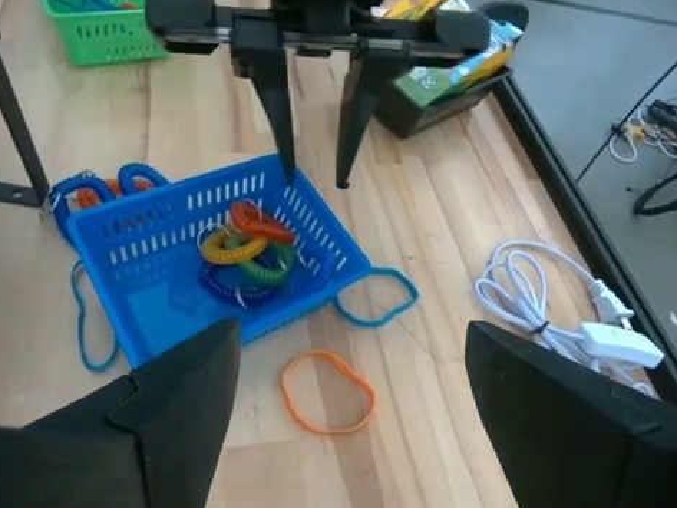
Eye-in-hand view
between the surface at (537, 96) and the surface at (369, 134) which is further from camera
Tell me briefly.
I'd go with the surface at (537, 96).
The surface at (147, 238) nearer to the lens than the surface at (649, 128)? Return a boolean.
true
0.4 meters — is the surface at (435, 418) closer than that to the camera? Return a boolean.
true
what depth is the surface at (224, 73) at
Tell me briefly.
The depth is 0.458 meters.
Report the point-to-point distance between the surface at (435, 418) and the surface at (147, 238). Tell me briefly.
Roughly 0.228 meters.
